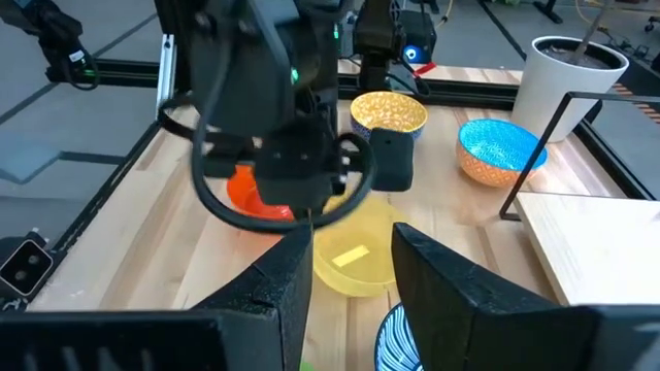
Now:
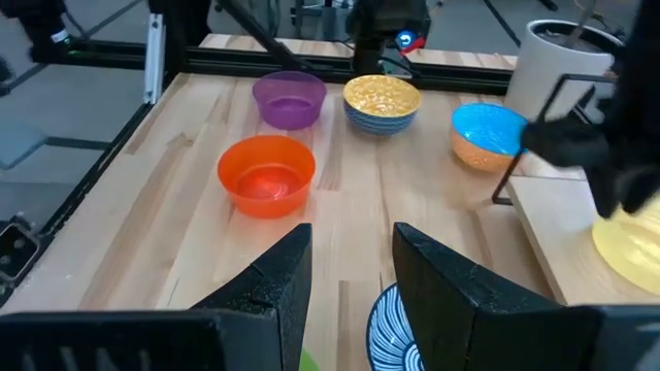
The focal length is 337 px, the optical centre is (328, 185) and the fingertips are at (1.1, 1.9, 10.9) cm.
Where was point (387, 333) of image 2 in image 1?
[396, 352]
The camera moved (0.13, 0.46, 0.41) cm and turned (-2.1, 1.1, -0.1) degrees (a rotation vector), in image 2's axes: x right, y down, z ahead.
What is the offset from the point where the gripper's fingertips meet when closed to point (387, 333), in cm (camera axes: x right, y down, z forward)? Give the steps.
In image 1: (396, 352)
Lens distortion: small
Without the rotation = (396, 352) rotated by (2.1, -1.1, 0.1) degrees = (388, 336)
Disparity in y = 336 - 333 = 3 px, too small to triangulate
Depth ~ 30.1 cm
Right of the camera = (x - centre x) * depth / focal length = (387 - 328) * 30.1 / 337 = 5.3 cm
Down from the camera = (y - centre y) * depth / focal length = (333 - 185) * 30.1 / 337 = 13.2 cm
Offset = (right, down, depth) - fingertips = (5.3, 13.2, 30.1) - (1.1, 1.9, 10.9) = (4.2, 11.3, 19.2) cm
Between the fingers? no
